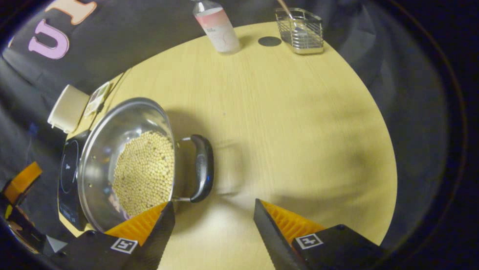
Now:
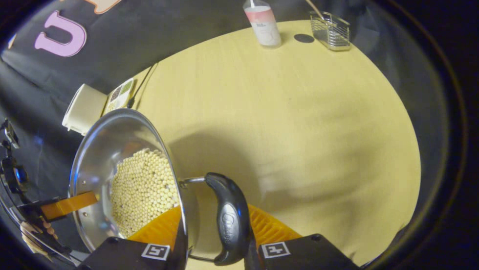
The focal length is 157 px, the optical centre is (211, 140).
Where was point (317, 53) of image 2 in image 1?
[281, 58]
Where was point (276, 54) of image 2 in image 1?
[233, 60]
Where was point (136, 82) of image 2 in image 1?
[111, 86]
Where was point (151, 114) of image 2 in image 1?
hidden
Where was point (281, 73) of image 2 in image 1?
[226, 84]
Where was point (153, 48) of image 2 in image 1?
[127, 54]
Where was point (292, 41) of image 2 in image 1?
[253, 45]
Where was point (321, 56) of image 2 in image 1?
[286, 61]
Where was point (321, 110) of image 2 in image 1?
[255, 129]
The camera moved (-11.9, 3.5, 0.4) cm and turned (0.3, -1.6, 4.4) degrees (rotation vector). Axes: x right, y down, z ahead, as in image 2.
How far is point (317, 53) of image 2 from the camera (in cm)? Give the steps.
Same point in image 1: (281, 58)
Lens distortion: too large to triangulate
Depth ≈ 24.7 cm
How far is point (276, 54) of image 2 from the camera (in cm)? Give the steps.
Same point in image 1: (233, 60)
Lens distortion: too large to triangulate
Depth ≈ 29.6 cm
